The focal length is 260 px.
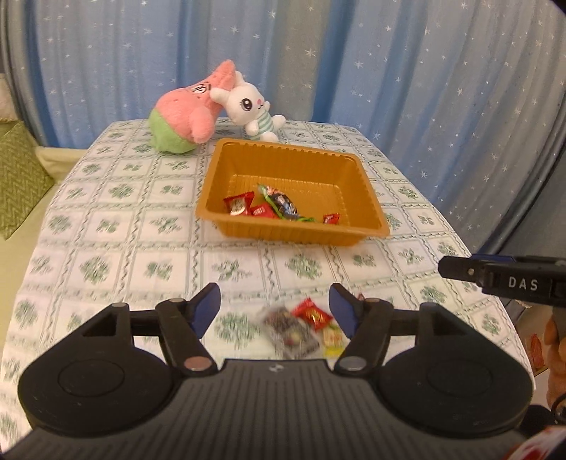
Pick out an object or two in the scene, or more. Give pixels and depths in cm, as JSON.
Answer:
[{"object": "orange plastic tray", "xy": [368, 198], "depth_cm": 41.3}, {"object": "white bunny plush", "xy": [253, 110], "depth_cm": 54.1}, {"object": "dark packet", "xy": [290, 331], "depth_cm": 27.2}]

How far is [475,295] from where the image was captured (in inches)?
14.03

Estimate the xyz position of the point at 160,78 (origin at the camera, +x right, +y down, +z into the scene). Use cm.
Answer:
(-40.3, -51.2, 76.1)

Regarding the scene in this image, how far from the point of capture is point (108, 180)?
1.450 feet

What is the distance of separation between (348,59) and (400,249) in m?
0.643

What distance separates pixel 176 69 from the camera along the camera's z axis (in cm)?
76.5

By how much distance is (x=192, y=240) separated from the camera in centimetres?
37.6

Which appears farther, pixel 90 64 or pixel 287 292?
pixel 90 64

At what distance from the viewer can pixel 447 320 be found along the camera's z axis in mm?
75

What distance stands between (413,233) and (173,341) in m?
0.486

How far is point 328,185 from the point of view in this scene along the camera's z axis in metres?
0.517

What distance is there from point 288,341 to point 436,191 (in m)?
0.972

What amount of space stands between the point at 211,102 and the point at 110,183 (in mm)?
273

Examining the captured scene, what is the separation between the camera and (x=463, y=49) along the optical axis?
0.572 meters

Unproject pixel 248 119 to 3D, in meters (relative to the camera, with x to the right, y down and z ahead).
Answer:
(-0.061, -0.231, 0.548)

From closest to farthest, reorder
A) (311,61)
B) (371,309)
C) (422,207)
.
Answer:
(371,309)
(422,207)
(311,61)

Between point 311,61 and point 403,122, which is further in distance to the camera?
point 403,122

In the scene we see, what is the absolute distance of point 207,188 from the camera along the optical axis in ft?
1.192
